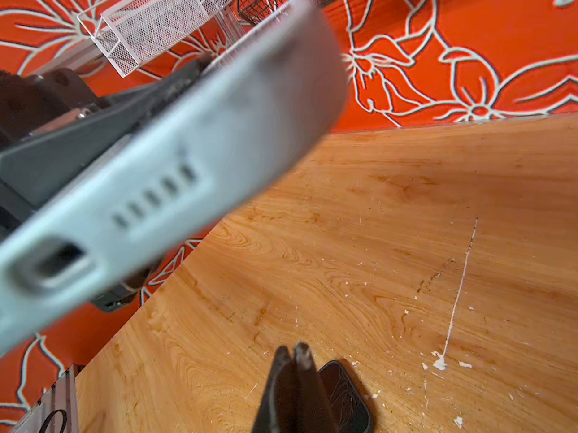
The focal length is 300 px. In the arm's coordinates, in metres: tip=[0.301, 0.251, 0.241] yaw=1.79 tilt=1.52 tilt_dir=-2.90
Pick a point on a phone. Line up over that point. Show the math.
Phone: pixel (352, 416)
Spot straight below the gripper: below the image
Gap right in the image ≈ -0.060 m
Gap up in the image ≈ 0.085 m
Image right, in the arm's axes = (cos(yaw), sin(yaw)) = (cos(1.79), sin(1.79)) = (-0.217, 0.976)
Image up, in the arm's axes = (-sin(yaw), cos(yaw)) = (-0.976, -0.217)
Move = gap right × image right + gap up × image up = -0.060 × (-0.217, 0.976) + 0.085 × (-0.976, -0.217) = (-0.070, -0.077) m
Target = tip + move = (0.301, 0.251) + (-0.070, -0.077) = (0.231, 0.174) m
Length of the move = √((-0.070)² + (-0.077)²) = 0.104 m
Lined up already (within 0.02 m)? 0.104 ≥ 0.02, so no
